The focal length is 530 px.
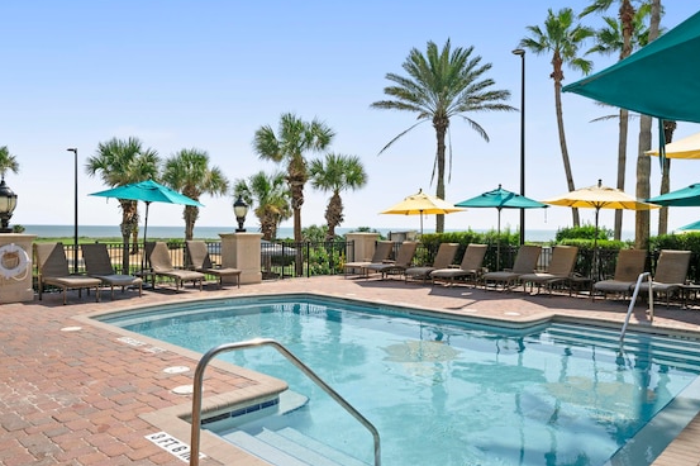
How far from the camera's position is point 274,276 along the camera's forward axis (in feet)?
51.0

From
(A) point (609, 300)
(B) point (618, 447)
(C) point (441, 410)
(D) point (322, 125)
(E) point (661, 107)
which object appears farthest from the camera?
(D) point (322, 125)

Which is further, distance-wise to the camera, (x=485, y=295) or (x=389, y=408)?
(x=485, y=295)

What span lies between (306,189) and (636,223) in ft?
53.8

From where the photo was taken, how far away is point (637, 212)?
1233 cm

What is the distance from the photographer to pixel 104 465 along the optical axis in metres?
3.26

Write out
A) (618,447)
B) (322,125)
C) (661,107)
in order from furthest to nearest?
(322,125) → (618,447) → (661,107)

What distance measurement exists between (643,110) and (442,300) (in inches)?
321

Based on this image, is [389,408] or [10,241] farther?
[10,241]

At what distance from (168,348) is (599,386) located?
5.07 m

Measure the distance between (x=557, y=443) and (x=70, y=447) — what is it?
3.81m

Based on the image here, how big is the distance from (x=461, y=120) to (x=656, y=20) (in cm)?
1081

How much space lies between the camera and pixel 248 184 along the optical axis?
106ft

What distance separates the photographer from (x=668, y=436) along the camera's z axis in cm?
444

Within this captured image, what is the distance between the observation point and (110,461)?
331 cm

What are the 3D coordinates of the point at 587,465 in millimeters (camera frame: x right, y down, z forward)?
(1854, 1811, 4148)

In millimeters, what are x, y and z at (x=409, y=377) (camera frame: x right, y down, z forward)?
(716, 1749, 6380)

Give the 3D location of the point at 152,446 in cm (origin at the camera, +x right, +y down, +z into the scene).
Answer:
(-134, 144, 355)

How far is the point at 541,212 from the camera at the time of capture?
1513cm

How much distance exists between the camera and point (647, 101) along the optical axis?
305 cm

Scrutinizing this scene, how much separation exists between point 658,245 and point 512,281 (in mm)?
3238

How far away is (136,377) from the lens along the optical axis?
5.17 m

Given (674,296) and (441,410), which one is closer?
(441,410)
